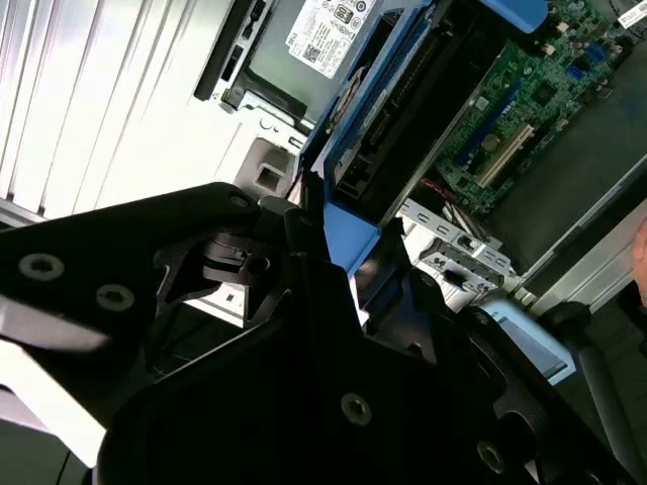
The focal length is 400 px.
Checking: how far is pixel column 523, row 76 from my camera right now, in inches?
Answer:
17.0 in
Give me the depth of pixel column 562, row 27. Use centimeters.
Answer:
39.2 cm
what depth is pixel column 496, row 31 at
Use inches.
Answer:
4.7 in
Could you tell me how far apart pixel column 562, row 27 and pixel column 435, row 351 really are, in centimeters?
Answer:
43.9 cm
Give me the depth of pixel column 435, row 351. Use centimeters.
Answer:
9.0 cm
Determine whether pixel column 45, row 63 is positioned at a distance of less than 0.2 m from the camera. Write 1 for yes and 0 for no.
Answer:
0
